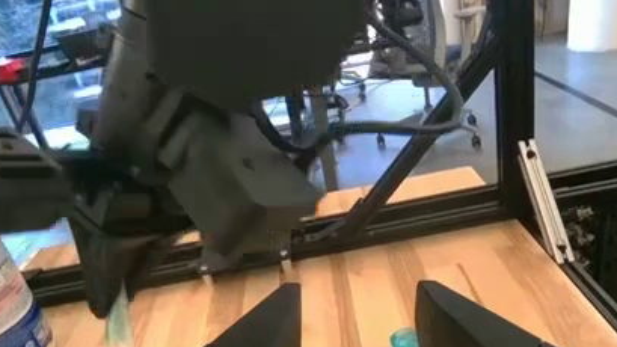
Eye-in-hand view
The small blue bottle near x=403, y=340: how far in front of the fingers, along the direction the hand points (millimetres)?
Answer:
295 mm
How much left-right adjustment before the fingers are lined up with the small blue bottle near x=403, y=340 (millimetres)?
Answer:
Right: 69 mm
